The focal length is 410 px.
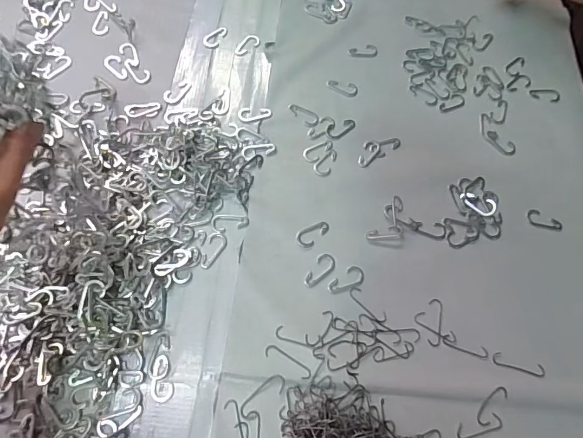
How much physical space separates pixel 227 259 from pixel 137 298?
0.09 m

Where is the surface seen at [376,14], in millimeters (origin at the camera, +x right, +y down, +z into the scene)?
(110, -264, 536)

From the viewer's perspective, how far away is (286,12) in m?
0.53

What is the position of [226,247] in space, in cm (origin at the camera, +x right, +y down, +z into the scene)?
(-6.3, 2.7, 40.0)

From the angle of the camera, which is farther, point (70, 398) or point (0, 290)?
point (0, 290)

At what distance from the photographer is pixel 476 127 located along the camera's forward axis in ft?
1.55

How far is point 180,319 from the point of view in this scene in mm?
371

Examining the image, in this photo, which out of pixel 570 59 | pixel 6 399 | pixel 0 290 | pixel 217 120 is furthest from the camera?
pixel 570 59

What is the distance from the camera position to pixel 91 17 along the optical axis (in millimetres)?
511

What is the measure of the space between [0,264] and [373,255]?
34.5cm

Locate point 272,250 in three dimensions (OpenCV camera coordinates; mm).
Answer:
(-18, 30, 400)

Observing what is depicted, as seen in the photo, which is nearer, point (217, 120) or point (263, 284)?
point (263, 284)

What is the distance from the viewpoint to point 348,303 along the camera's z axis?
38.5 centimetres

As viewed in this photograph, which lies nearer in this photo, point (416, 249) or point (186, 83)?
point (416, 249)

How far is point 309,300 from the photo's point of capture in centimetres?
38.3

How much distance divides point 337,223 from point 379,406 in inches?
6.66

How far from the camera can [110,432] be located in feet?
1.08

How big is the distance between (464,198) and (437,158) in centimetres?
5.4

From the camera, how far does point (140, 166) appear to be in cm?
42.5

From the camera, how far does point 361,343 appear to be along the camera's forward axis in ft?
1.22

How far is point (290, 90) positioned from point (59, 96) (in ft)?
0.84

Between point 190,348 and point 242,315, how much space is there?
0.05m

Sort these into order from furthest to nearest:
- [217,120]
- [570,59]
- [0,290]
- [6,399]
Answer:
[570,59] > [217,120] > [0,290] > [6,399]
